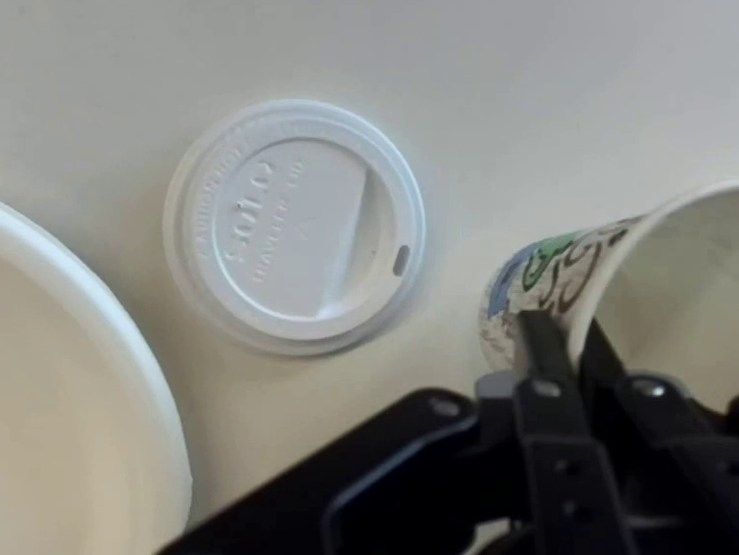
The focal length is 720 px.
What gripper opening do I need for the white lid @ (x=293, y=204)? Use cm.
8.9 centimeters
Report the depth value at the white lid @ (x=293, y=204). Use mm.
242 millimeters
